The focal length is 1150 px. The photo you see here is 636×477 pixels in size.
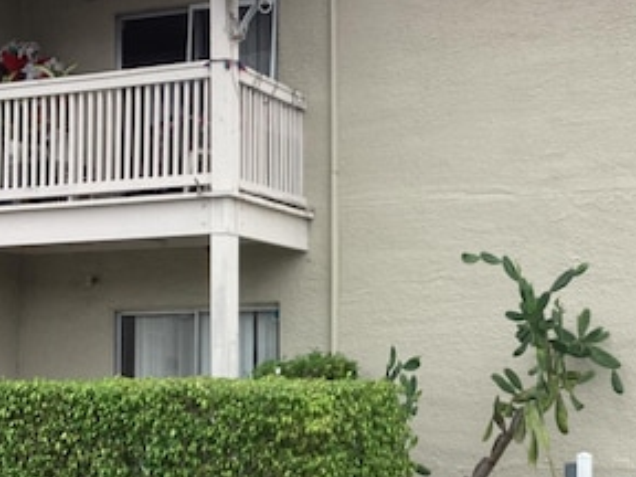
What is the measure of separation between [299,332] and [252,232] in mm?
1262

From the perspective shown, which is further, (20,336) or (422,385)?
(20,336)

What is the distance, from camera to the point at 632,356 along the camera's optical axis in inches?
359

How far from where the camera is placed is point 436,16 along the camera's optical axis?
1016cm

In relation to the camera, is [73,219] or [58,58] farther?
[58,58]

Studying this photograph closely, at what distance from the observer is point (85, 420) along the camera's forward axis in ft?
25.0

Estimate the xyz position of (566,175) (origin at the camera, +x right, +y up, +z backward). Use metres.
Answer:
(2.07, 0.52, -9.54)

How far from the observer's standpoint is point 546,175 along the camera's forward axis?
961 centimetres

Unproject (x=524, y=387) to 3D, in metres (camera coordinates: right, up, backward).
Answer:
(1.73, -1.24, -9.48)

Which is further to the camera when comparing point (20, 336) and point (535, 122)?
point (20, 336)

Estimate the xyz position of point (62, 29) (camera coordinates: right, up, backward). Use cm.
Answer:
(-254, 208, -1186)

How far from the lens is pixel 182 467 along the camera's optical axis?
24.0 ft

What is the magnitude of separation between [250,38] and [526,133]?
285 centimetres

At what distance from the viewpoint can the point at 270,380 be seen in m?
7.66

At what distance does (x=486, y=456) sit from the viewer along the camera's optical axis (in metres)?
9.47

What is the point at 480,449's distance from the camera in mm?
9571

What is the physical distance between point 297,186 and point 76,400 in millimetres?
3383

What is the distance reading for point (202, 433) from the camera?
24.0ft

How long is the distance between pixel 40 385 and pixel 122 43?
15.3ft

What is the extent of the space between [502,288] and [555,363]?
40.8 inches

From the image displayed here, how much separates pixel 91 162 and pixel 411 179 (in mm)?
2756
